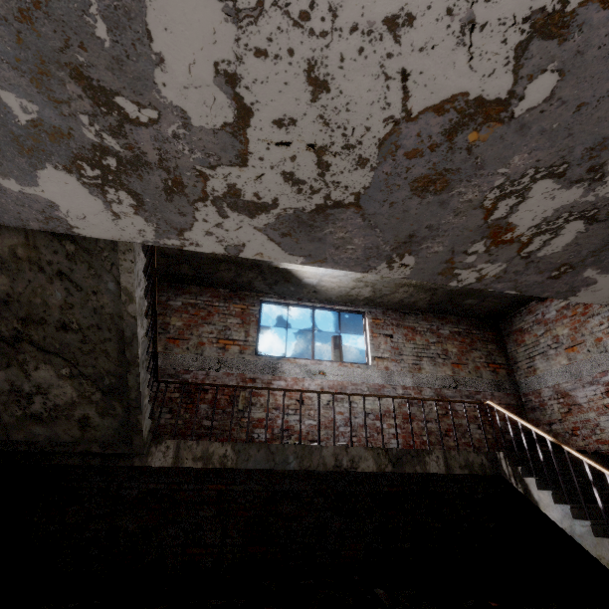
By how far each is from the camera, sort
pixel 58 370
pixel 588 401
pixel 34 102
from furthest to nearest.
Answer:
pixel 588 401 > pixel 58 370 > pixel 34 102

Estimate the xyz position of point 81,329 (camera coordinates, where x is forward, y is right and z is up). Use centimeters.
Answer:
(325, -228, -26)

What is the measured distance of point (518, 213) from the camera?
2.43 metres

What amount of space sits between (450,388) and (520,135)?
6.45 metres

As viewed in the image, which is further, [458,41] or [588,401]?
[588,401]

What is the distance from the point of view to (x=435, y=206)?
2384mm

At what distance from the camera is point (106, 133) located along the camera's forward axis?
6.29 feet

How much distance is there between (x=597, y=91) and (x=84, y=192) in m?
3.24

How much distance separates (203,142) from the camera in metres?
1.96

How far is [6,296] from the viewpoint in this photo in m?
3.01

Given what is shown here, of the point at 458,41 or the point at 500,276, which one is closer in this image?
the point at 458,41

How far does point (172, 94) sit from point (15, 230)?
2.15 metres

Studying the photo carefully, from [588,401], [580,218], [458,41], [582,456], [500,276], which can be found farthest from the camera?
[588,401]

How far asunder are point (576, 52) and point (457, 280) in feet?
6.66

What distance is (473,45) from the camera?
1.48 metres

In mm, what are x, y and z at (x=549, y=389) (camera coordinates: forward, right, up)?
(6874, 5279, -1832)

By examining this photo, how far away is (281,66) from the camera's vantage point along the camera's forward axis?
158 centimetres

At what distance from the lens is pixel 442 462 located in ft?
16.0

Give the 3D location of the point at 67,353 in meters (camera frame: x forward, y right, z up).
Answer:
(3.35, -2.49, -0.52)

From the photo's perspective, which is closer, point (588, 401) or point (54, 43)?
point (54, 43)

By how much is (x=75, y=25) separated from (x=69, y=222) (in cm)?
159

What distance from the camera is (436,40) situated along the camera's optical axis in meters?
1.47

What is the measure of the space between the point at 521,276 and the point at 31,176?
424cm
